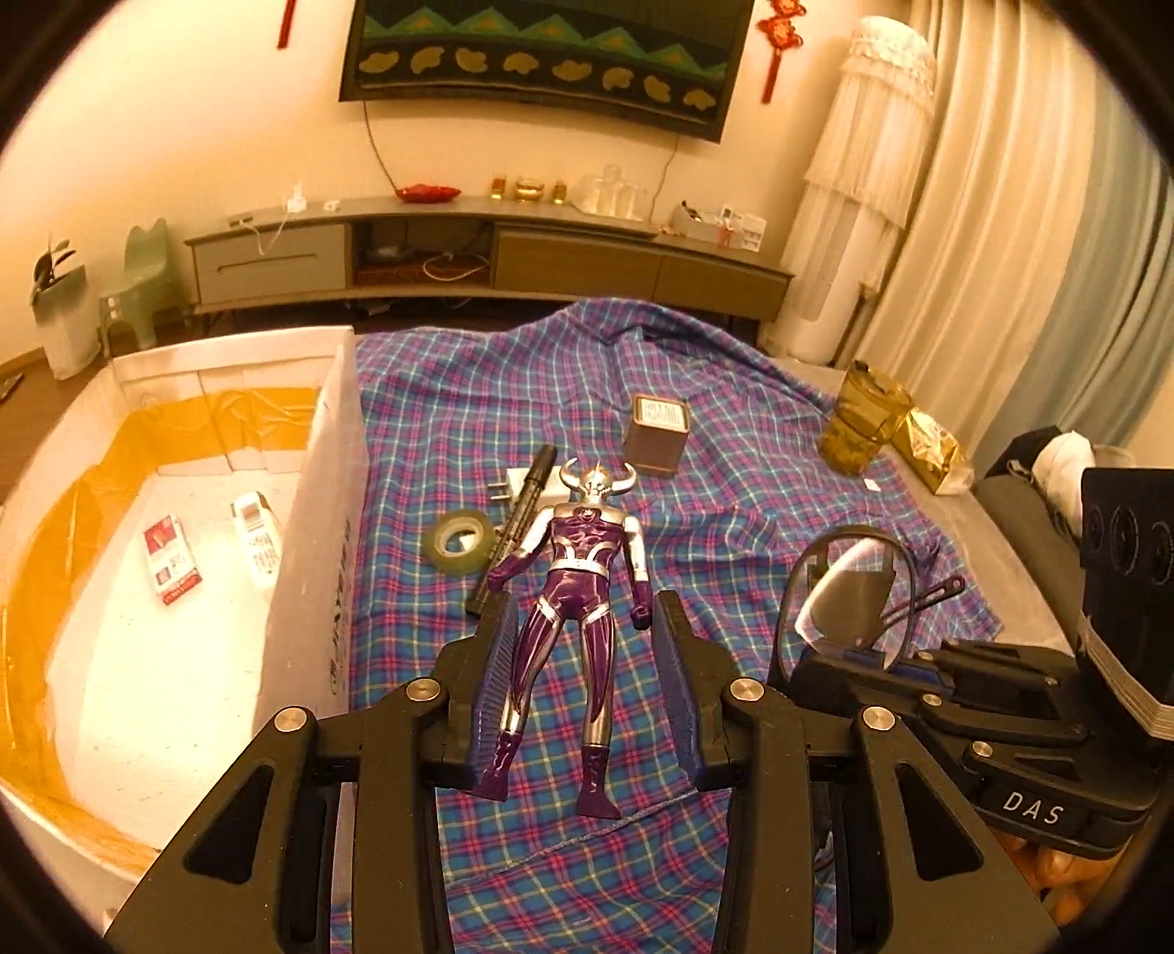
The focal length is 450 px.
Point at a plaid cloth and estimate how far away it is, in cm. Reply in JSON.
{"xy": [733, 514], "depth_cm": 32.1}
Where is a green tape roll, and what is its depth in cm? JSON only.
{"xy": [458, 541], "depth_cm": 30.1}
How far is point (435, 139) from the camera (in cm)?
123.4
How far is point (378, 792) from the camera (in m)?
0.05
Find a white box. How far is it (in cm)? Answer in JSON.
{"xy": [323, 529], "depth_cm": 18.5}
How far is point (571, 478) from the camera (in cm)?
15.6
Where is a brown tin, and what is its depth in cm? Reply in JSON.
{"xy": [654, 435], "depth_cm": 36.3}
